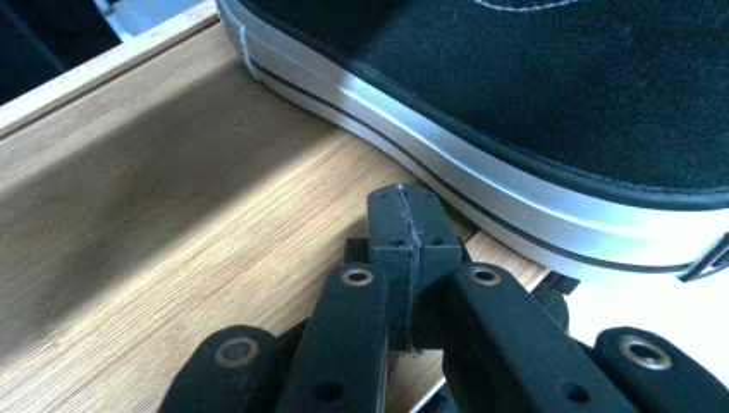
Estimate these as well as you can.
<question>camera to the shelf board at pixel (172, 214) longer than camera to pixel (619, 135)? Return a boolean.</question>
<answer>True</answer>
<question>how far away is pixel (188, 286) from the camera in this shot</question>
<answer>11.7 cm</answer>
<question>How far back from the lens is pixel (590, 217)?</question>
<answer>9.7 cm</answer>
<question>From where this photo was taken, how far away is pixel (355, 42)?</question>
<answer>13.1 cm</answer>
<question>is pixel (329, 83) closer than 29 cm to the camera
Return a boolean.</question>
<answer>True</answer>
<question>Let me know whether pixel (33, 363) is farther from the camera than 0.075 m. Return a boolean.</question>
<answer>True</answer>
